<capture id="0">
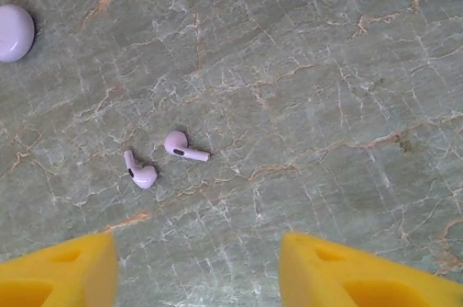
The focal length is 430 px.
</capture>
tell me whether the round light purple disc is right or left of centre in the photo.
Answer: left
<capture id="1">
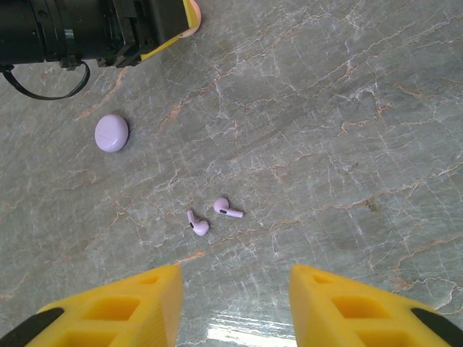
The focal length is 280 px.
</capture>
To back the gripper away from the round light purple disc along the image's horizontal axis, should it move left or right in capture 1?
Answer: right
